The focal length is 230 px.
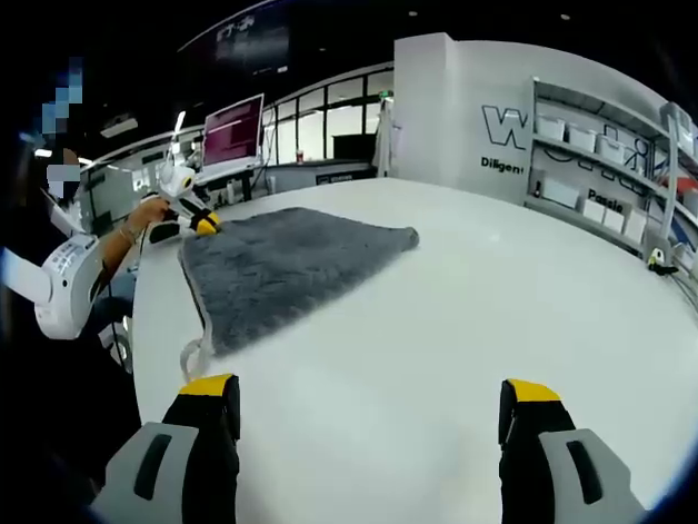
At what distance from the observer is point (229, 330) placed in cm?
19.5

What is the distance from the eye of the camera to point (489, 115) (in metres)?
1.889

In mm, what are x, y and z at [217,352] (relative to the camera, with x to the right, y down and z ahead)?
(-123, 80, 180)

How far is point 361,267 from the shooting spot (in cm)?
30.6

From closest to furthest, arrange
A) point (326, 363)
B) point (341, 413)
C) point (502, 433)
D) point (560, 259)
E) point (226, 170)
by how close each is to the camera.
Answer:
point (502, 433)
point (341, 413)
point (326, 363)
point (560, 259)
point (226, 170)

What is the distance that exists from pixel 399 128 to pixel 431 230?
2620 millimetres

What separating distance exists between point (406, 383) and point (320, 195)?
0.722 meters

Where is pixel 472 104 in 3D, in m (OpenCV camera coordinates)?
(1.353, -1.821, 1.940)

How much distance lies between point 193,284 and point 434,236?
413mm

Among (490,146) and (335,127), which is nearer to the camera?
(490,146)

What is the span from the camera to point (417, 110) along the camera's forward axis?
2.308m

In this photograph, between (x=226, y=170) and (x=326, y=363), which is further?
(x=226, y=170)

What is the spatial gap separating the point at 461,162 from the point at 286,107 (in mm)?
4694

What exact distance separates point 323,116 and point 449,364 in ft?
16.710

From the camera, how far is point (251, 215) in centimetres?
59.9

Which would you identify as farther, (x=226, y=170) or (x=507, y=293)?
(x=226, y=170)

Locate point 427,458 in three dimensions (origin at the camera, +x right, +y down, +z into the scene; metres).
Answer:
(0.046, 0.119, 0.099)

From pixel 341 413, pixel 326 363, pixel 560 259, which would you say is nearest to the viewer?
pixel 341 413

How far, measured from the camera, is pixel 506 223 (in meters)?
0.548

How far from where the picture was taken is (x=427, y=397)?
142mm

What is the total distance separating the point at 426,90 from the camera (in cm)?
213.0

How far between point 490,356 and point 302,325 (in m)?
0.179

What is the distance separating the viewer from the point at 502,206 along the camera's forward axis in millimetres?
755
